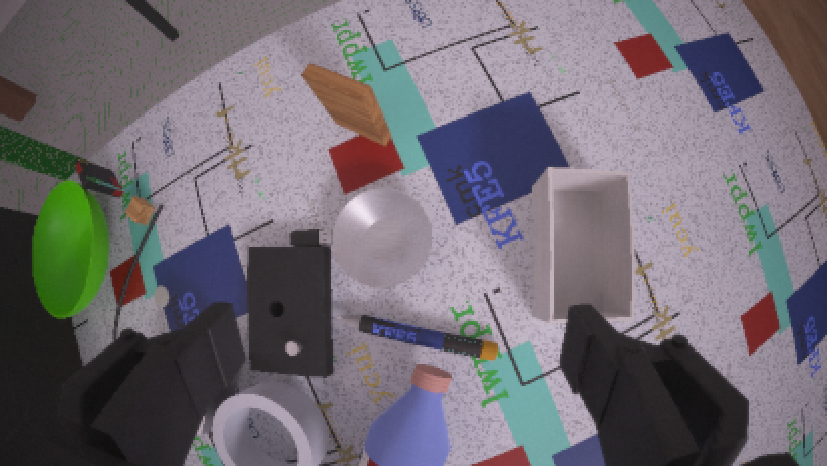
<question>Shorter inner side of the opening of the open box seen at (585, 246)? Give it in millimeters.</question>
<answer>around 63 mm</answer>
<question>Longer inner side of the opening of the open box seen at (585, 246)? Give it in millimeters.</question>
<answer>around 109 mm</answer>
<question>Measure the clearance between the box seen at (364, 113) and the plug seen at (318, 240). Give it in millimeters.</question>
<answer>around 92 mm</answer>
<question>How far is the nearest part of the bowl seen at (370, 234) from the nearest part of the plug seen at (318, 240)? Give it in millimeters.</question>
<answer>around 18 mm</answer>
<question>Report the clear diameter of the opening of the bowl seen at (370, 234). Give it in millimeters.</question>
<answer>around 81 mm</answer>
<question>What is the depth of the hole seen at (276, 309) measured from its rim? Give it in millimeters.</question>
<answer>around 16 mm</answer>
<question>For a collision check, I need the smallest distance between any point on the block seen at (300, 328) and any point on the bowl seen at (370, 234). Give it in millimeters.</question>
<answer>around 10 mm</answer>
